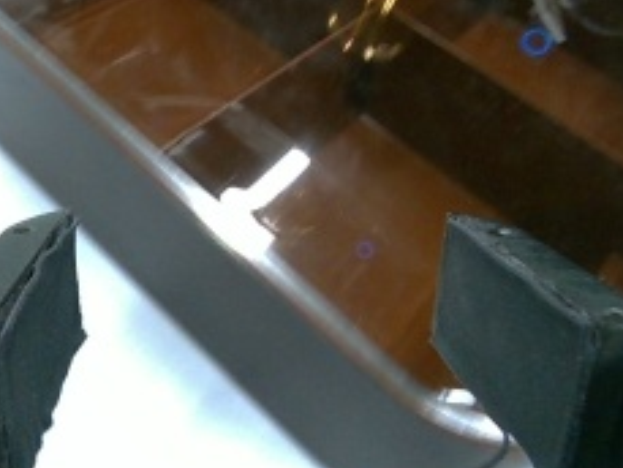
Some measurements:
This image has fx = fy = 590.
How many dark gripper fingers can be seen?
There are two dark gripper fingers.
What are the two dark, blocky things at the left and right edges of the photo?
Gripper fingers
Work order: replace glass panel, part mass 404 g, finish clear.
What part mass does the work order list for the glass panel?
The work order lists a part mass of 404 g.
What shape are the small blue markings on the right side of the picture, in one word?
Circles
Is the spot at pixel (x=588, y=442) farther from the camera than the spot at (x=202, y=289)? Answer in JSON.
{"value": false}
